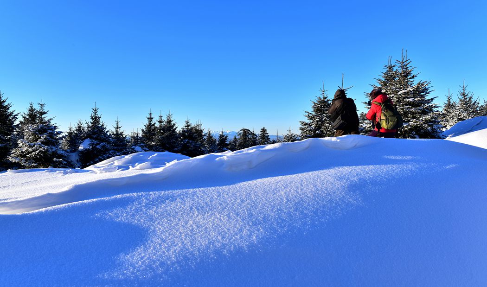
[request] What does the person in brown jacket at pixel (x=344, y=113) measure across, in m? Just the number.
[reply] 0.508
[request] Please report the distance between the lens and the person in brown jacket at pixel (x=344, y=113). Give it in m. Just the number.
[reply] 4.934
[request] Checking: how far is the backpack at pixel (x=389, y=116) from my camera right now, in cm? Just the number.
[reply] 481.4
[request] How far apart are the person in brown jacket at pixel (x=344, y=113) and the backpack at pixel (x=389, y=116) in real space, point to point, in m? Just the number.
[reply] 0.752
